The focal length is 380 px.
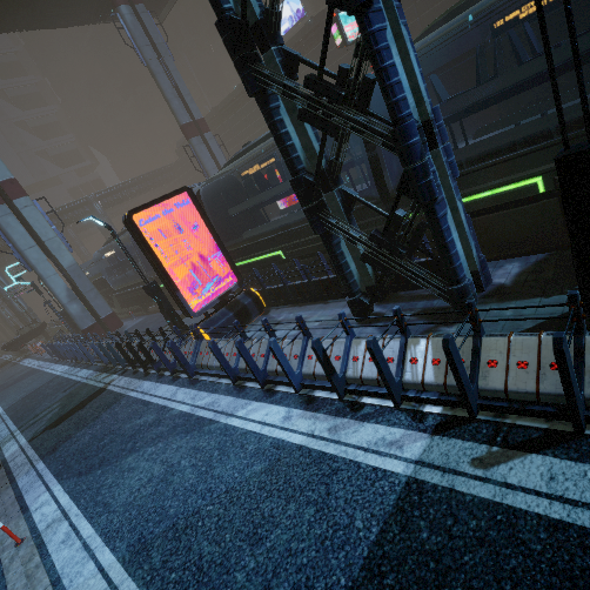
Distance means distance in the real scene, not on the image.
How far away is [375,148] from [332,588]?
9.48 meters

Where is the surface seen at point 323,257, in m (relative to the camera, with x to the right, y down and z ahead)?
(0.95, -1.16, 12.18)

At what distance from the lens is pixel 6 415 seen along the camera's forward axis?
18.3m

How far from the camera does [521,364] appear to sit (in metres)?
4.61

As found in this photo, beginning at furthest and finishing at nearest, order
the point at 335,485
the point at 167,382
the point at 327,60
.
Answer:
the point at 327,60 > the point at 167,382 > the point at 335,485

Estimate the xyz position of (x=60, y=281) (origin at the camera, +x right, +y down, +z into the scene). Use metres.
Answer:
(-13.91, -0.73, 23.31)

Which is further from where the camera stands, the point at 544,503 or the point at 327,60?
the point at 327,60

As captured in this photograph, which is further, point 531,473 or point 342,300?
point 342,300

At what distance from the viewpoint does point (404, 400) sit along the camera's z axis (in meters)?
5.78

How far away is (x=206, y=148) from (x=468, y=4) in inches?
1017

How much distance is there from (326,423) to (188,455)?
3081 mm

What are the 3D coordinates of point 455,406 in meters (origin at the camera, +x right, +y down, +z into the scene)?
(2.29, 1.59, 5.15)

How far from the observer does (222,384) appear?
973 cm

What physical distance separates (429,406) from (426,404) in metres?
0.07

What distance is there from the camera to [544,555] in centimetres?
313

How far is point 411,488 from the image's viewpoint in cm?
438

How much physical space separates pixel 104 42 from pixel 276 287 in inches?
3135

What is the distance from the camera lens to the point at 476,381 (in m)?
4.91

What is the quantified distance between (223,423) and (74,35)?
98764 millimetres

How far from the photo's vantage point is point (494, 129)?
31.8 ft

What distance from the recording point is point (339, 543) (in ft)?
13.8

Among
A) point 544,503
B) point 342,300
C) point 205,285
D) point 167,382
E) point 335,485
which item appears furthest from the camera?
point 205,285

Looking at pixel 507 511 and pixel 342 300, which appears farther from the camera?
pixel 342 300
